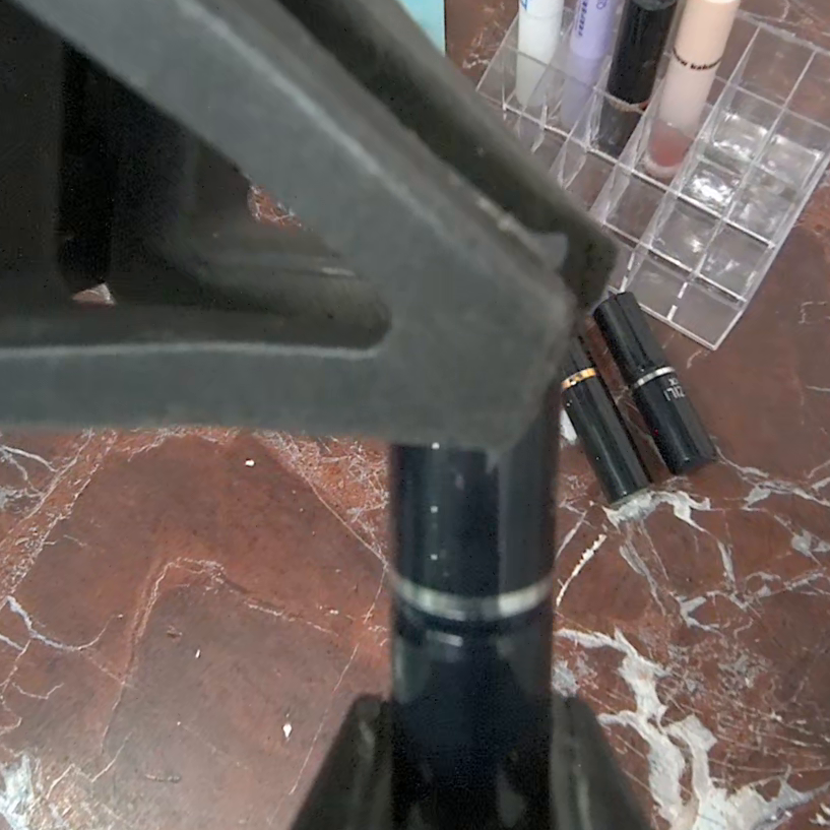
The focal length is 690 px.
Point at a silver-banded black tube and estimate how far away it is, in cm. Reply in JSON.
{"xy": [470, 499], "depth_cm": 7.8}
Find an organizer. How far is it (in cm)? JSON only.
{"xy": [701, 229], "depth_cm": 31.9}
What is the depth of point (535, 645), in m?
0.08
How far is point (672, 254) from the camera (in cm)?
31.8
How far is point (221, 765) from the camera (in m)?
0.25
